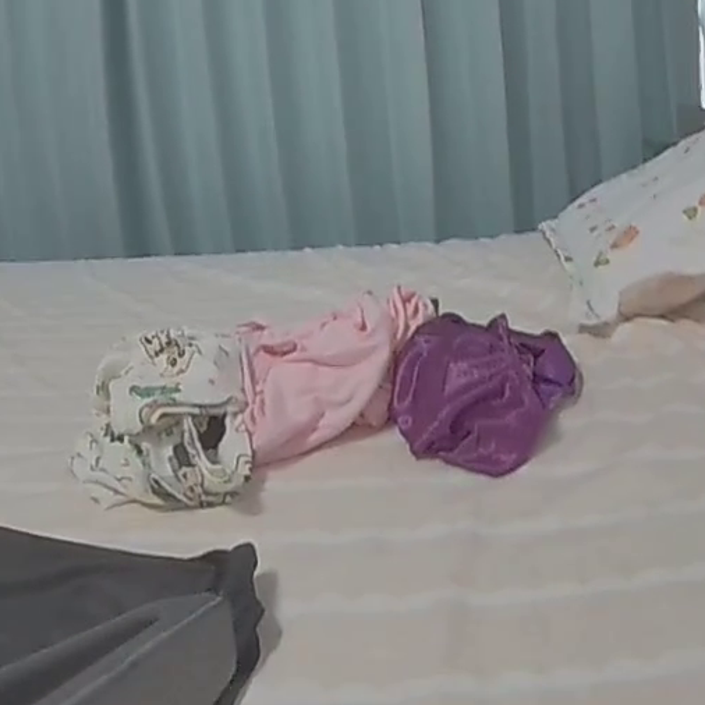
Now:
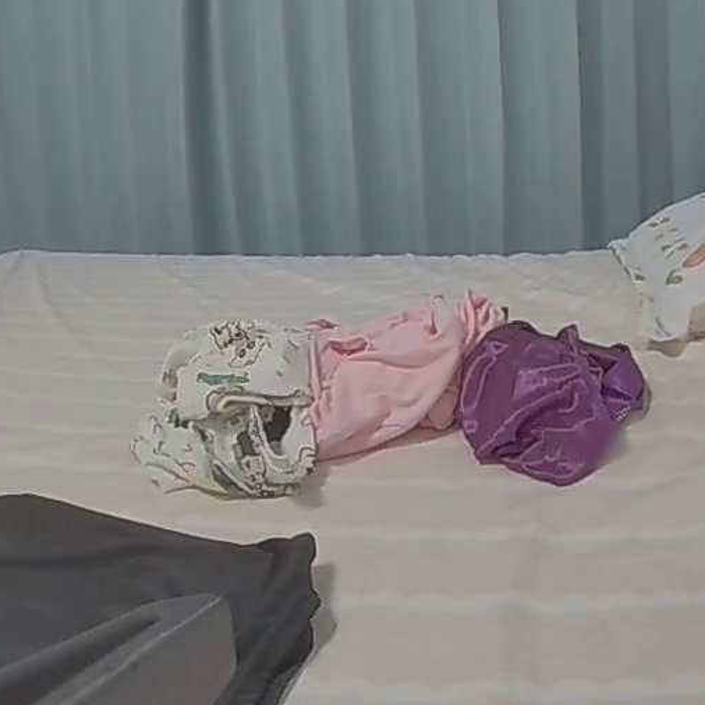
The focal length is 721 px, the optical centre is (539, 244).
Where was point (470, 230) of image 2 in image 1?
[400, 216]
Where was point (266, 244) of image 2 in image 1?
[196, 242]
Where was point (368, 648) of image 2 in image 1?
[314, 653]
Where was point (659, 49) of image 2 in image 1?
[582, 28]
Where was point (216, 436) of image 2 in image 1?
[152, 449]
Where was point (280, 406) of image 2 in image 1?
[214, 414]
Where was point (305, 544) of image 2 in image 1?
[246, 553]
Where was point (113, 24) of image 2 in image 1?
[29, 25]
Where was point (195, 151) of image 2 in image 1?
[119, 151]
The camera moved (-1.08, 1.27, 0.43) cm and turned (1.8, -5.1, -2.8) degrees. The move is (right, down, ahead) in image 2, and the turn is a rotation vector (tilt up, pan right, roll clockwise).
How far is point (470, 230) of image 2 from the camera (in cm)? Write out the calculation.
Match in image 1: (400, 216)
Lens distortion: small
Without the rotation = (400, 216) rotated by (-1.8, 5.1, 2.8) degrees = (467, 234)
Shift in y = 234 − 230 = 4 px, too small to triangulate
Estimated depth ≈ 196.6 cm
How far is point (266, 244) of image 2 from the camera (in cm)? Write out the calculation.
Match in image 1: (196, 242)
Lens distortion: too large to triangulate
Estimated depth ≈ 201.2 cm
